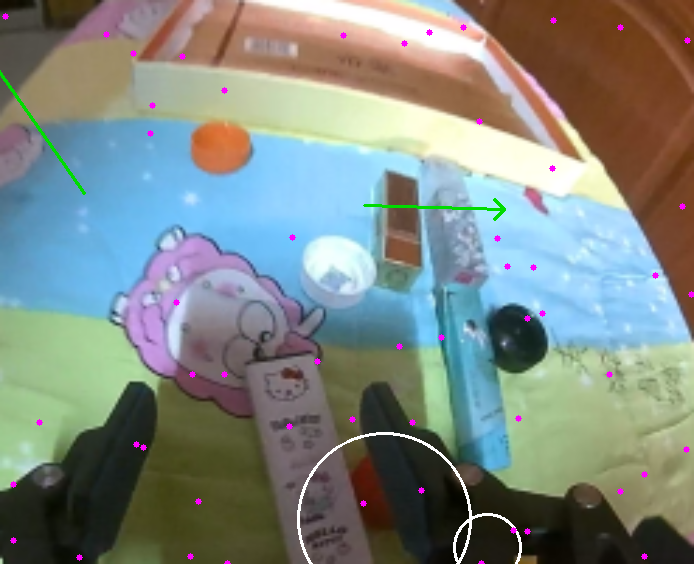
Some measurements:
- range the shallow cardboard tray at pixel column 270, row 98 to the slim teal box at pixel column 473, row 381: 0.174 m
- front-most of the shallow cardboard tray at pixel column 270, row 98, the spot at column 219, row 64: the shallow cardboard tray at pixel column 270, row 98
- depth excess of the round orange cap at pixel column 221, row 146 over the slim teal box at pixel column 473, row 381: 0.036 m
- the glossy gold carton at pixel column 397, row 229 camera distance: 0.186 m
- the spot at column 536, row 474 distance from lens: 0.155 m
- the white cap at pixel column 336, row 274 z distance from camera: 0.171 m
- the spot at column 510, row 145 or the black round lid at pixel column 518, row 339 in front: the black round lid at pixel column 518, row 339
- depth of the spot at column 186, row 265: 0.164 m
